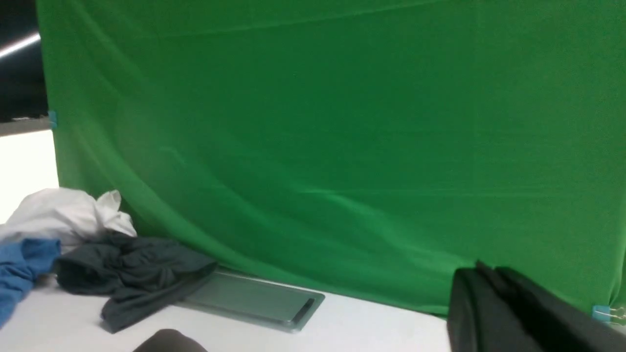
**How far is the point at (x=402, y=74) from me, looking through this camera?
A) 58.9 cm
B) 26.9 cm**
A

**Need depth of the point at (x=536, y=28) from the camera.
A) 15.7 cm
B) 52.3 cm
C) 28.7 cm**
B

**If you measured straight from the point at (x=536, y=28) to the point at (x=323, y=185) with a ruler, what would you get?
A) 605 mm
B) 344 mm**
B

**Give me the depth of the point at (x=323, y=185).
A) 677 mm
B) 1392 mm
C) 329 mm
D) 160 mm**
A

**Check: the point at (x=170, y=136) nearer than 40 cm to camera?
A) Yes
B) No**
B

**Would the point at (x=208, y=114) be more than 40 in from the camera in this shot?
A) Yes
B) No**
B

